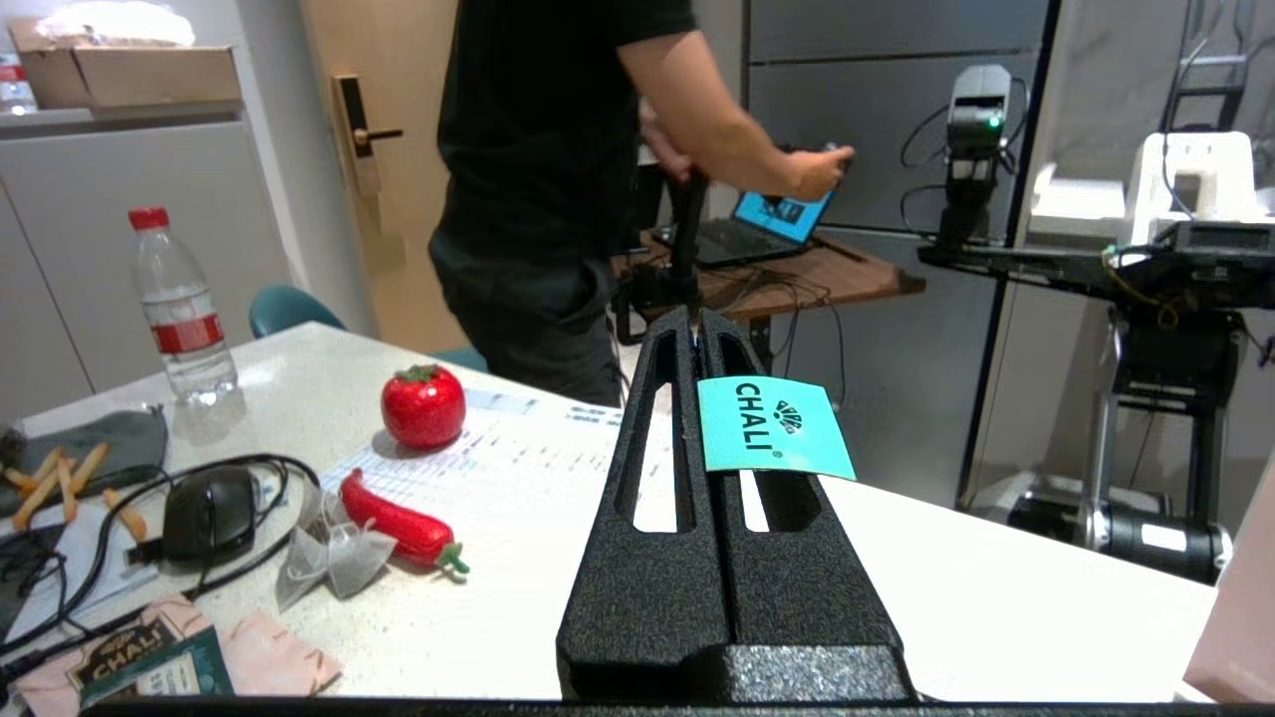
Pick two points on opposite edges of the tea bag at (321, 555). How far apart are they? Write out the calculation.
Real size ≈ 6.6 cm
Endpoints: (289, 546), (377, 573)
Apparent size = √((377 − 289)² + (573 − 546)²) = 92 px
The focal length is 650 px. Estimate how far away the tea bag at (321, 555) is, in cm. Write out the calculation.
Distance = focal length × real size / apparent size = 650 × 6.6 / 92 = 46.6 cm
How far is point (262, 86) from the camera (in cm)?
202.9
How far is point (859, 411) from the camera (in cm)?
182.6
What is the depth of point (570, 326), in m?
0.950
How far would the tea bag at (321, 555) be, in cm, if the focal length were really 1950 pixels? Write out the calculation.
Distance = focal length × real size / apparent size = 1950 × 6.6 / 92 = 139.9 cm
